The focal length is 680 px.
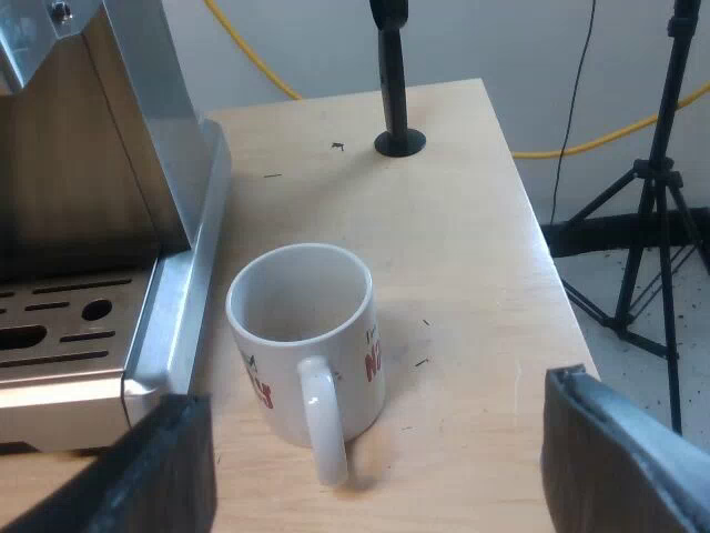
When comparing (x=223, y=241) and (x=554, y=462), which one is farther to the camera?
(x=223, y=241)

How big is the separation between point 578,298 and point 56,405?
4.026ft

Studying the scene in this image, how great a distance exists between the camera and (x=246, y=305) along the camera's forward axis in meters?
0.395

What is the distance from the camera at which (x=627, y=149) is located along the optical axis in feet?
4.467

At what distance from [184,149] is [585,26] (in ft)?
2.986

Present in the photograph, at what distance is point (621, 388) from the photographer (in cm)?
129.9

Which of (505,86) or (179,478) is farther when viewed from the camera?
(505,86)

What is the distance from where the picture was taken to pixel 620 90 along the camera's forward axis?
125.9 cm

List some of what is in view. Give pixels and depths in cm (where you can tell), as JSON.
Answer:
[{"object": "white mug", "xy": [304, 333]}, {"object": "tripod", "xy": [655, 190], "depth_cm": 115.9}, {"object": "black-knobbed tamper", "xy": [391, 89], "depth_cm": 61.5}]

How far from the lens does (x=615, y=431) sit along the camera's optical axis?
0.091 m

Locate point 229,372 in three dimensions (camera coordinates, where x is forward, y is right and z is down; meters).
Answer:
(0.461, -0.092, 0.064)

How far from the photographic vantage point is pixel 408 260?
529 millimetres

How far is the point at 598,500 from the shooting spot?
0.313 feet

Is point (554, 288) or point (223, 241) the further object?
point (223, 241)

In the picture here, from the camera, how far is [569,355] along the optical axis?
0.443m

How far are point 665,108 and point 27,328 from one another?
956mm

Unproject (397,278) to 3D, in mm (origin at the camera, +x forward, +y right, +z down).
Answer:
(515, 25, -1)

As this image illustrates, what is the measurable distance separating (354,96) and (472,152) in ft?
0.568
